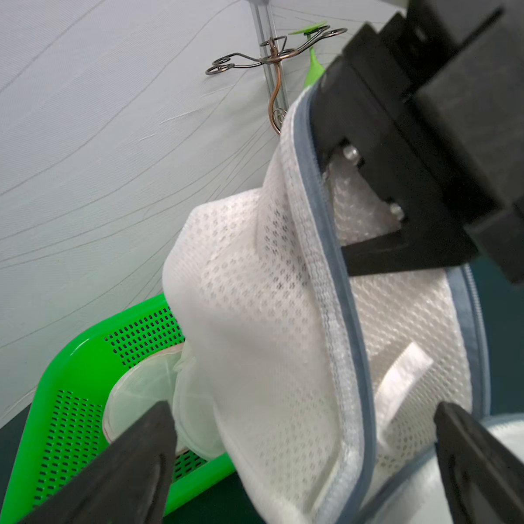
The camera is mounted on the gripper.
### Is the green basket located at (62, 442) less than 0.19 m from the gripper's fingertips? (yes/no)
No

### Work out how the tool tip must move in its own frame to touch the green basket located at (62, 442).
Left 0.278 m, down 0.244 m, forward 0.145 m

